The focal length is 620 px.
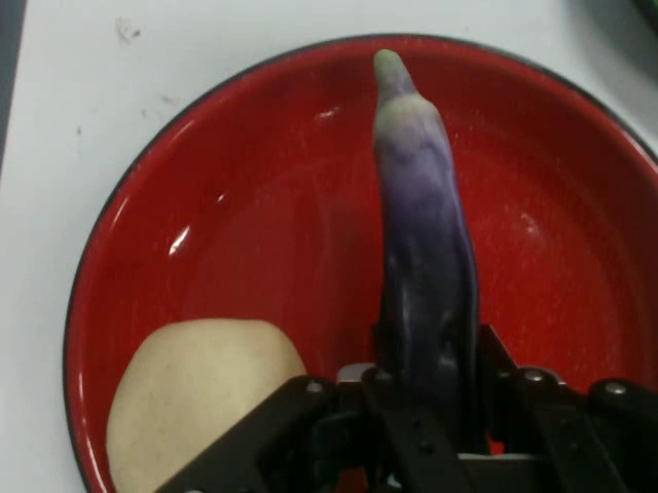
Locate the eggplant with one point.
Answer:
(424, 247)

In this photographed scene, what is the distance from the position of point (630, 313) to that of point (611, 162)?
2.35 inches

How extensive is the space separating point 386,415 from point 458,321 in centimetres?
5.3

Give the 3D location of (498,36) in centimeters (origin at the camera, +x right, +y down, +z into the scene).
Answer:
(7.5, -9.3, 27.9)

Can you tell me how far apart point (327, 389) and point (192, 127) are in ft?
0.512

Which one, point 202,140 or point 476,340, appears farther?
point 202,140

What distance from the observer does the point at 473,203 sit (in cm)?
26.4

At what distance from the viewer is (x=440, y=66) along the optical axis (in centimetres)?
25.2

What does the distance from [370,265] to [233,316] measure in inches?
2.44

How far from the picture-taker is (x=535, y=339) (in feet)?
0.820

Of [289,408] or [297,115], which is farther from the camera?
[297,115]

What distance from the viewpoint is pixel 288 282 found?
26.5 centimetres

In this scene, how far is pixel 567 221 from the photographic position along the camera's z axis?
0.257 m

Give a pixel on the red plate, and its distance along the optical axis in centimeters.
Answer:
(257, 225), 27.2 centimeters

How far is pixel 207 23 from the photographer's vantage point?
11.80 inches

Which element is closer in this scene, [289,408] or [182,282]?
[289,408]

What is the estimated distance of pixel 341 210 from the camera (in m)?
0.268

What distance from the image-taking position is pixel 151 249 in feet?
0.871

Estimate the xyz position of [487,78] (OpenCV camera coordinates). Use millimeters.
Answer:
(64, -67, 251)
